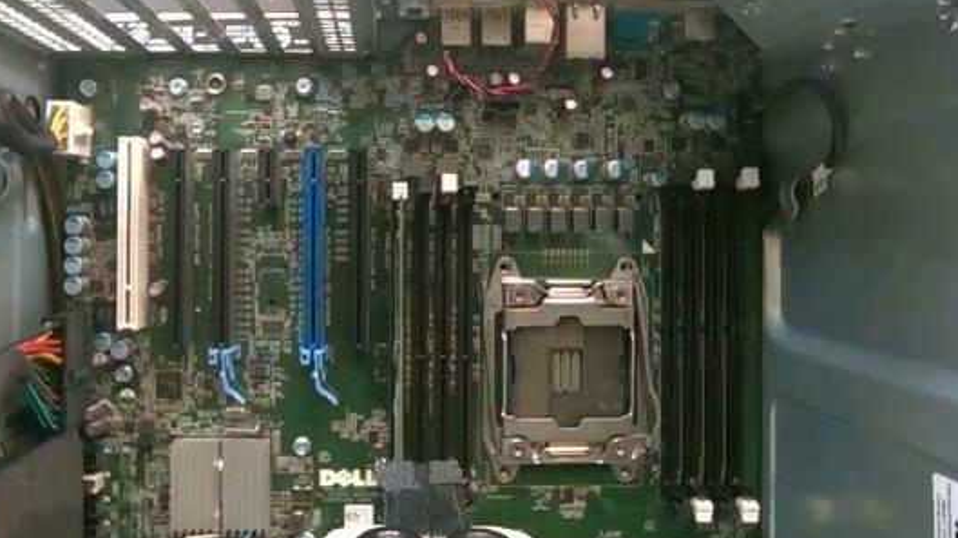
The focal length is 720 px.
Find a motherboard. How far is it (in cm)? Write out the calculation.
Location: (363, 265)
Opposite edges: (95, 307), (758, 300)
Size in pixels = sqrt((758 - 95)**2 + (307 - 300)**2) = 663 px
Actual size ~ 30.8 cm
Distance = focal length * actual size / size in pixels = 720 * 30.8 / 663 = 33.4 cm
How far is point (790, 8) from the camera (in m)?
0.249
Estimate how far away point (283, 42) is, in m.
0.311
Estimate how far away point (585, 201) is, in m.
0.330
